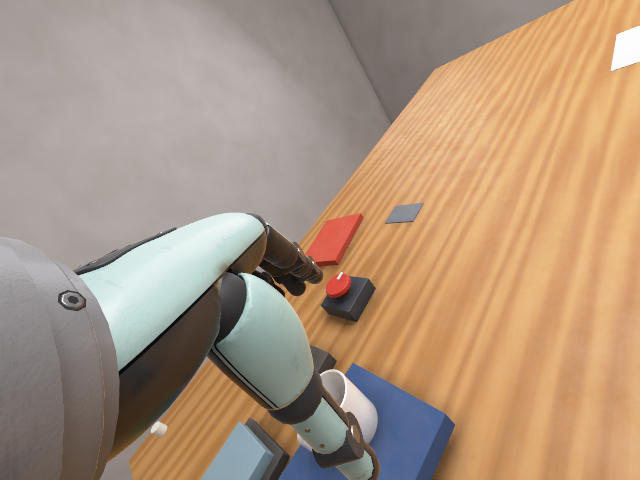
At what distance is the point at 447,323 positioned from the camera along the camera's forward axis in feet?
1.928

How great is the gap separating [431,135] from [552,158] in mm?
595

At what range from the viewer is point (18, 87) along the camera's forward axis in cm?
154.7

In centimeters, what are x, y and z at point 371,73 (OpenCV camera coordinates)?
(58.8, -190.1, 329.7)

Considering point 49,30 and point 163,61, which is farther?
point 163,61

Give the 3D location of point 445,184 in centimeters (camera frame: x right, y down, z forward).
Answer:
(41.1, -18.2, 94.6)

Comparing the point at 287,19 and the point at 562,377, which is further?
the point at 287,19

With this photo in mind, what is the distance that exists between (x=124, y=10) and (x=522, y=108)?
2368 mm

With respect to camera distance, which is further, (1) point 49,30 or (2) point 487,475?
(1) point 49,30

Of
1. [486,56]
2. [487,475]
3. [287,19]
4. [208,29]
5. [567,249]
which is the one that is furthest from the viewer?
[287,19]

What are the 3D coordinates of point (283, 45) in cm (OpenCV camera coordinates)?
(-33.2, -176.9, 262.6)

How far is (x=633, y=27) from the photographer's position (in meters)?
0.975

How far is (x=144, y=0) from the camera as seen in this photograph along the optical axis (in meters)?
1.928

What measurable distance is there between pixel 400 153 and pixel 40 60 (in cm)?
203.2

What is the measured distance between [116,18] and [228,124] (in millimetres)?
875

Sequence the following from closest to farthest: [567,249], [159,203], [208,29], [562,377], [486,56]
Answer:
1. [562,377]
2. [567,249]
3. [486,56]
4. [159,203]
5. [208,29]

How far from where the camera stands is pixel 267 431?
0.651m

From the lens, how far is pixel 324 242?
108.3 cm

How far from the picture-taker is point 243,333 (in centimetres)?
8.4

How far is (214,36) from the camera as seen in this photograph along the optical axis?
2225mm

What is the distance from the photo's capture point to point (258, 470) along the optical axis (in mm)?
546

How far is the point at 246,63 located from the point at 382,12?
1480 mm

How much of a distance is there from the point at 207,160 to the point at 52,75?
36.25 inches
